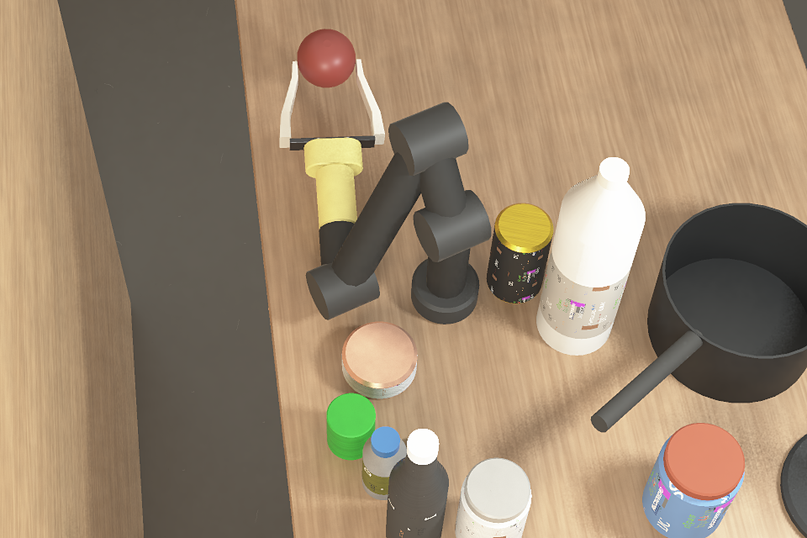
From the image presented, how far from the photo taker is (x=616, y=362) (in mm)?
1742

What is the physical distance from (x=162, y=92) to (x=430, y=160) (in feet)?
5.22

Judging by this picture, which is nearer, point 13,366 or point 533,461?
point 13,366

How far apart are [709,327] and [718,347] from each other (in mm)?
143

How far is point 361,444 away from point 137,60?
1.67m

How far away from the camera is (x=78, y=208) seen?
2.09 metres

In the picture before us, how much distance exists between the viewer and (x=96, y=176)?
7.857 ft

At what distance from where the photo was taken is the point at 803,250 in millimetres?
1736

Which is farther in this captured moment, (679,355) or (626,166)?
(679,355)

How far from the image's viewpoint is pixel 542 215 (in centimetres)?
169.6

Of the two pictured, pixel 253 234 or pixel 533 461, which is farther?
pixel 253 234

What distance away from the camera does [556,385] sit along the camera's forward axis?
5.656 feet

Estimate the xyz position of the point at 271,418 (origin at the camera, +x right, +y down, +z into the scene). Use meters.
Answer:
(-0.235, 0.266, 2.702)

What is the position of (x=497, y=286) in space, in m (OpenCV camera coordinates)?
(0.109, 0.020, 1.757)

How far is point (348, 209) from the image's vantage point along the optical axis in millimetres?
1740

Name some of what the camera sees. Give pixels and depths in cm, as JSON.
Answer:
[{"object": "cylinder", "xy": [350, 424], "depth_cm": 162.2}, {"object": "jar", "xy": [493, 501], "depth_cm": 151.6}]

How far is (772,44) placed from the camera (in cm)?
199.5

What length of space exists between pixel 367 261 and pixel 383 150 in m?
0.25
